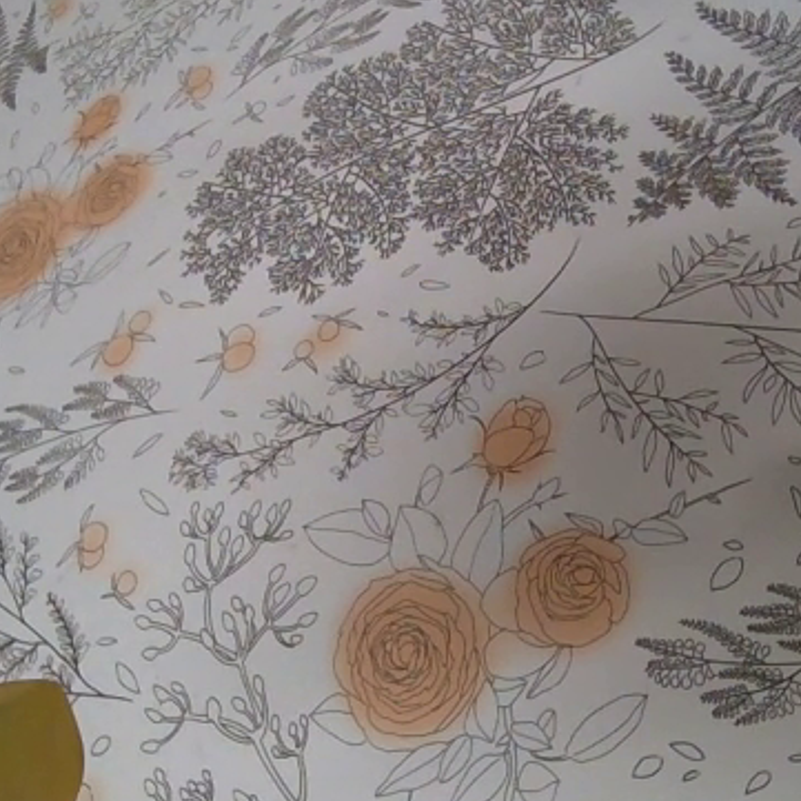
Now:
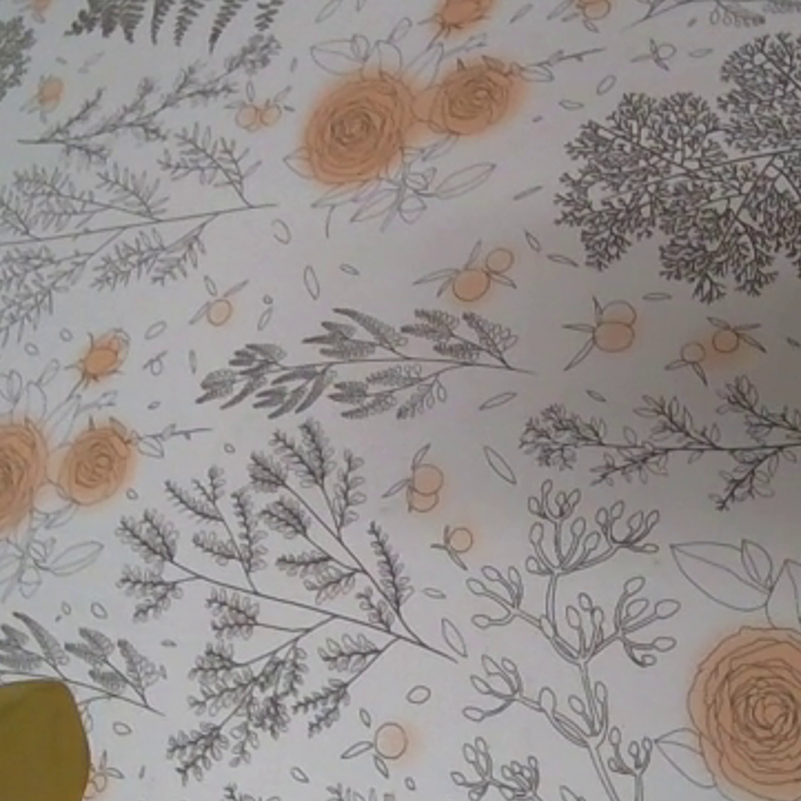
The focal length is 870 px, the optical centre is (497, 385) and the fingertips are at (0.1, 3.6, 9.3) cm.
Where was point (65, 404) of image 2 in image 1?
out of view
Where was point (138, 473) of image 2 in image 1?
out of view
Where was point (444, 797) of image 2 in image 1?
out of view
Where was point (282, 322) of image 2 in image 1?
out of view
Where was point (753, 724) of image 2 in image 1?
[391, 668]
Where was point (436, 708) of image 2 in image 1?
[116, 754]
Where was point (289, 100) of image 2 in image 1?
out of view
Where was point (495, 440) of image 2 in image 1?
[149, 480]
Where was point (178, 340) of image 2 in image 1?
out of view
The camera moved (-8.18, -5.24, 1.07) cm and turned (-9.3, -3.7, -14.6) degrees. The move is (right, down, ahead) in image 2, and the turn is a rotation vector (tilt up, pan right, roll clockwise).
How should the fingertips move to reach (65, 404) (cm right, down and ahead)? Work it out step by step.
Match in image 1: out of view, so can't triangulate
Depth ~ 29.7 cm
Right of the camera ~ -14.9 cm
Down from the camera ~ 0.7 cm
Offset = (right, down, depth) - fingertips = (-14.9, 0.7, 29.7) - (0.1, 3.6, 9.3) = (-15.0, -2.9, 20.4) cm
Between the fingers? no
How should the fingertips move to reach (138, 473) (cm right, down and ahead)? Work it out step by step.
Match in image 1: out of view, so can't triangulate
Depth ~ 27.8 cm
Right of the camera = (x - centre x) * depth / focal length = (138 - 497) * 27.8 / 870 = -11.5 cm
Down from the camera = (y - centre y) * depth / focal length = (473 - 385) * 27.8 / 870 = 2.8 cm
Offset = (right, down, depth) - fingertips = (-11.5, 2.8, 27.8) - (0.1, 3.6, 9.3) = (-11.6, -0.8, 18.5) cm
Between the fingers? no
